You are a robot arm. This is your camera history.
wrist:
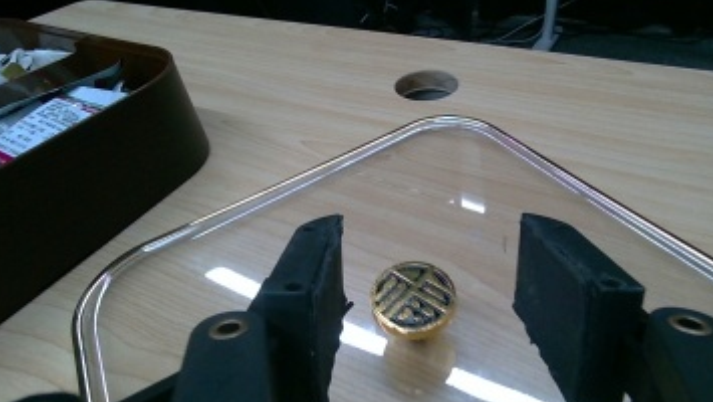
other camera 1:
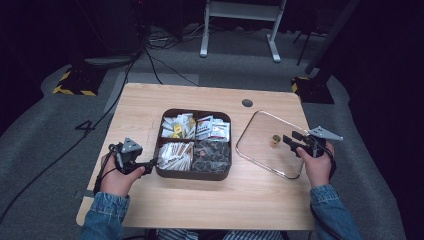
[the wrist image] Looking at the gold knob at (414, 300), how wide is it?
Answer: Approximately 0.033 metres.
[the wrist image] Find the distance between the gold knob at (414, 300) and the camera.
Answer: Approximately 0.164 metres.
